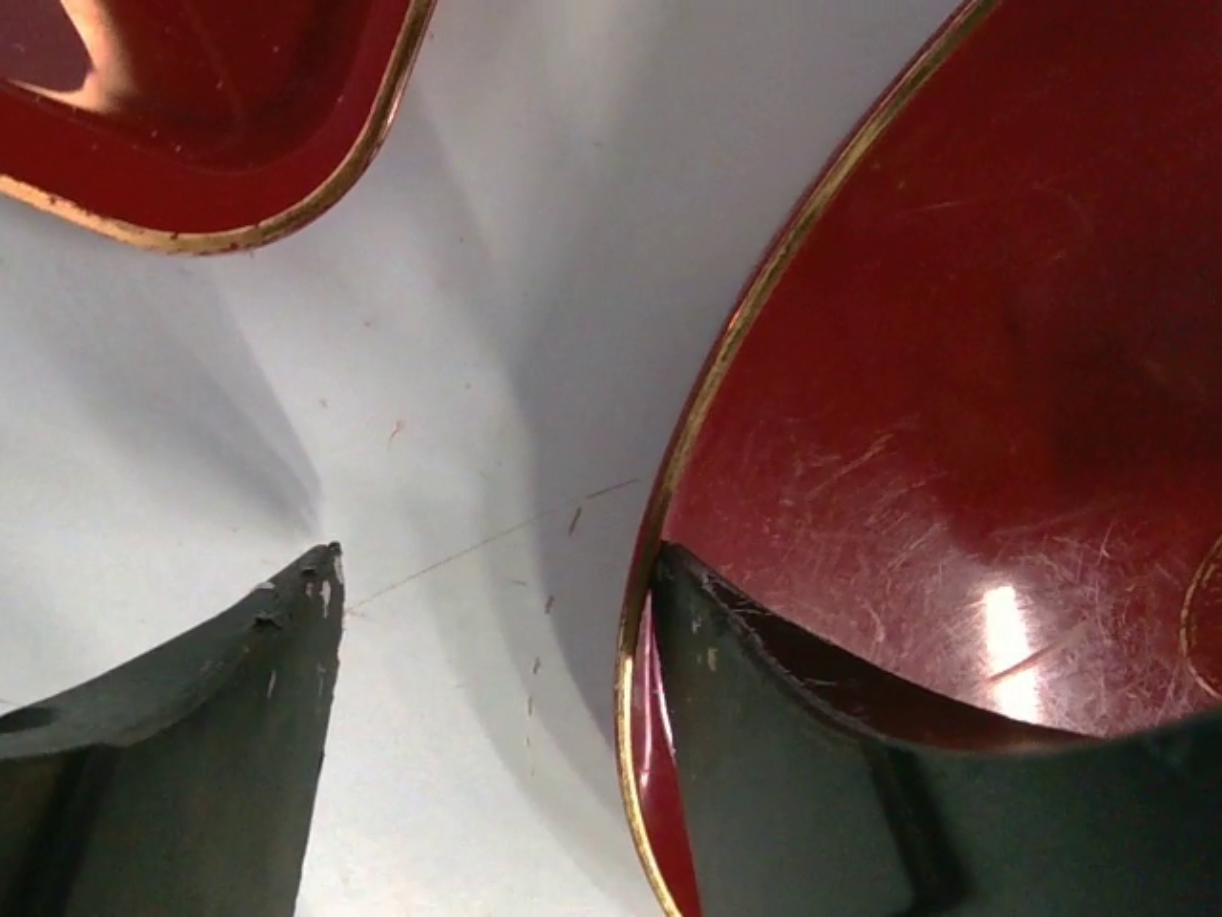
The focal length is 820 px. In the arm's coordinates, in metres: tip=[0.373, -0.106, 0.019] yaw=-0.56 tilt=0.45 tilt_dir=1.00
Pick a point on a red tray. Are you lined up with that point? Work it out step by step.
Red tray: pixel (174, 119)
Spot straight below the gripper: (495, 540)
Offset right in the image ~ -0.047 m
Offset up in the image ~ 0.075 m
Image right, in the arm's axes = (cos(yaw), sin(yaw)) = (cos(-0.56), sin(-0.56)) = (0.847, -0.531)
Image up, in the arm's axes = (-sin(yaw), cos(yaw)) = (0.531, 0.847)
Move = offset right * image right + offset up * image up = -0.047 * (0.847, -0.531) + 0.075 * (0.531, 0.847) = (0.000, 0.088) m
Target = tip + move = (0.373, -0.106) + (0.000, 0.088) = (0.373, -0.018) m
Distance to move = sqrt(0.000**2 + 0.088**2) = 0.088 m
Lined up (within 0.02 m)? 0.088 >= 0.02, so no
